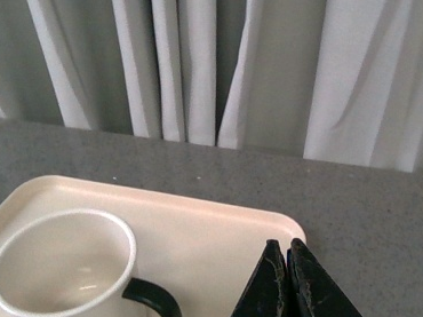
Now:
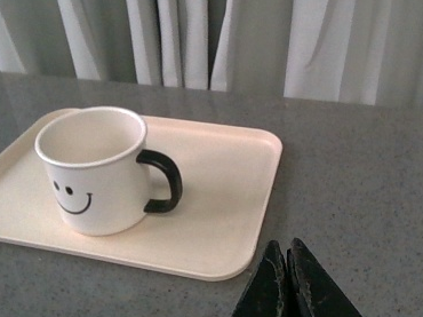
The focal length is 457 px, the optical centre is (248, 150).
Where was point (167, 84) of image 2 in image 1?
[167, 137]
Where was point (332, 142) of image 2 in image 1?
[364, 227]
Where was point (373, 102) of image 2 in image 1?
[410, 168]
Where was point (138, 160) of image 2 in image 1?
[125, 297]
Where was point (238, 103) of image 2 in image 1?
[250, 166]
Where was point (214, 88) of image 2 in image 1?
[222, 145]
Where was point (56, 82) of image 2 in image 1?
[39, 132]
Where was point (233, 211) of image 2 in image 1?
out of view
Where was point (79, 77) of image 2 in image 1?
[66, 125]
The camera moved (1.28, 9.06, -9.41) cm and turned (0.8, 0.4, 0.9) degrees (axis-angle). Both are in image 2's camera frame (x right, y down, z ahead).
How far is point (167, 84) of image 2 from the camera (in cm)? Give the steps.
In image 1: (167, 137)
Lens distortion: small
With the camera's turn undone = (167, 137) rotated by (-0.8, -0.4, -0.9) degrees = (164, 145)
Disparity in y = 145 − 84 = 61 px
Pixels from centre = 145 − 150 = -5 px
Depth = (focal length × move down − pixels from centre × move ahead) / disparity = (457 × 9.06 − (-5) × (-9.41)) / 61 = (4140.42 − 47.05) / 61 = 4093.37 / 61 = 67.1 cm
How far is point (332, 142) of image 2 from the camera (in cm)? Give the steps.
In image 1: (364, 227)
Lens distortion: small
With the camera's turn undone = (364, 227) rotated by (-0.8, -0.4, -0.9) degrees = (362, 232)
Disparity in y = 232 − 142 = 90 px
Pixels from centre = 232 − 150 = 82 px
Depth = (focal length × move down − pixels from centre × move ahead) / disparity = (457 × 9.06 − 82 × (-9.41)) / 90 = (4140.42 − (-771.62)) / 90 = 4912.04 / 90 = 54.6 cm
